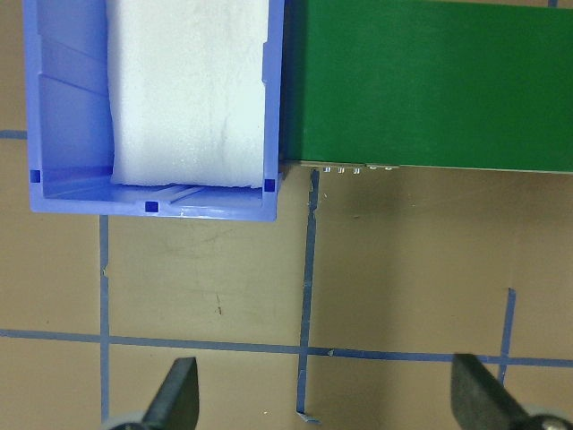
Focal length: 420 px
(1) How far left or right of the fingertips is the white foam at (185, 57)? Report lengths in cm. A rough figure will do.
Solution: 12 cm to the left
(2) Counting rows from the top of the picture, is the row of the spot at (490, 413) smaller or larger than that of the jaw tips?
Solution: larger
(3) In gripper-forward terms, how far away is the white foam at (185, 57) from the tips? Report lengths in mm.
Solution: 281 mm
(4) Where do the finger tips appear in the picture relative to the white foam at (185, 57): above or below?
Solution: below
